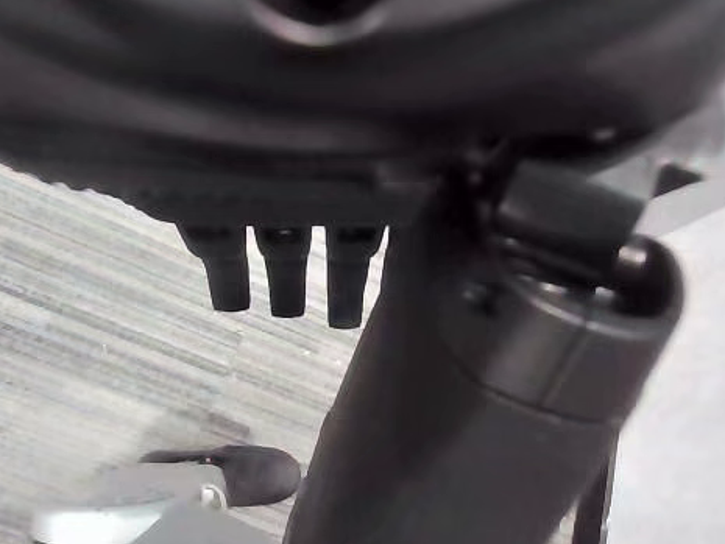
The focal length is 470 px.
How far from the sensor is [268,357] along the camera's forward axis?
0.62 metres

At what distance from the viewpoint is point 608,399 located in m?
0.06

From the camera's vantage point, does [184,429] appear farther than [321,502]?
Yes

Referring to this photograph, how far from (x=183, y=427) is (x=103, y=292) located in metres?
0.20

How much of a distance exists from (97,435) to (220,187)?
578mm

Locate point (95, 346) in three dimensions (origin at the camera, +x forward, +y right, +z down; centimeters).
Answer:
(55.7, -32.5, 9.2)

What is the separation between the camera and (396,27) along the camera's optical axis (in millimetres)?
46

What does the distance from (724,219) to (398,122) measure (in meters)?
0.88

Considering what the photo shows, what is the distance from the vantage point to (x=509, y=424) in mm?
59

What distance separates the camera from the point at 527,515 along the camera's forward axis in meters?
0.07

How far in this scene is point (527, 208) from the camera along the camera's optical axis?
0.181ft

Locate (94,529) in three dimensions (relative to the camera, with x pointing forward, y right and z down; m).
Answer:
(0.263, -0.162, 0.155)

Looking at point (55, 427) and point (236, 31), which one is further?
point (55, 427)

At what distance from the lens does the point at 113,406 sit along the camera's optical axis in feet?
1.77

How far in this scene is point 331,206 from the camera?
0.07 metres

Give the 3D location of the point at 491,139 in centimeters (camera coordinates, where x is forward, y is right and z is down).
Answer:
(5.5, 1.4, -1.4)

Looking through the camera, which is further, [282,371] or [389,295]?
[282,371]

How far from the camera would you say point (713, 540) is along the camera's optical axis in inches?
20.67

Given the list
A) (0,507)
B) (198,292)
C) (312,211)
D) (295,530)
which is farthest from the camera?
(198,292)

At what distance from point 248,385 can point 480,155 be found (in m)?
0.59

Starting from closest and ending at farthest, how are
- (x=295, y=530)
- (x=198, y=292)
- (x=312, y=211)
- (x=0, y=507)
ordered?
(x=312, y=211) < (x=295, y=530) < (x=0, y=507) < (x=198, y=292)

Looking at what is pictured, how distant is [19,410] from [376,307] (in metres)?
0.60

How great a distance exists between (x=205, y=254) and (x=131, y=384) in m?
0.52
